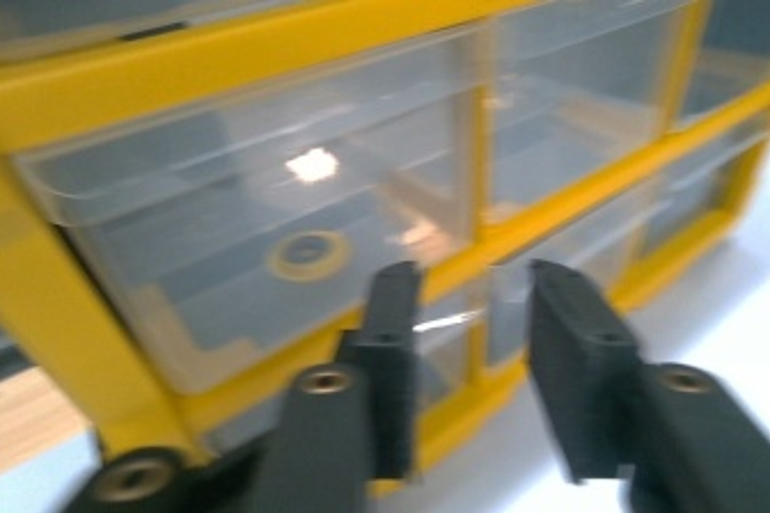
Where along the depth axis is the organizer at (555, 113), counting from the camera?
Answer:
~19.0 centimetres
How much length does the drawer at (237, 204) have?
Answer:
~11.4 centimetres
